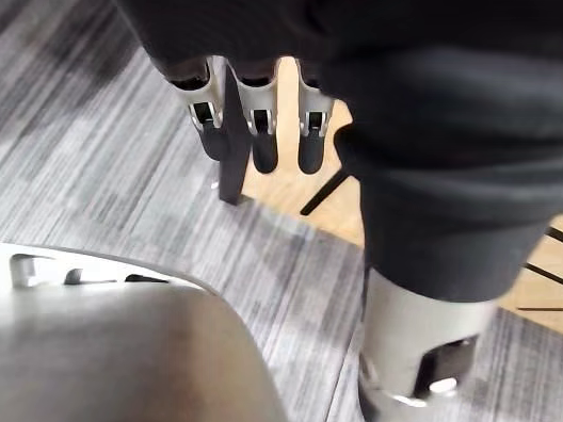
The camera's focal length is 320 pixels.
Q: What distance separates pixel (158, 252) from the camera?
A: About 60.8cm
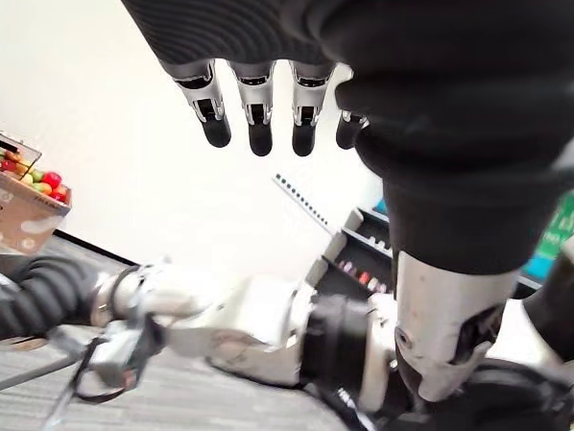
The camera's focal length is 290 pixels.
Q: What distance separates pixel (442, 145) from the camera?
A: About 7.2cm
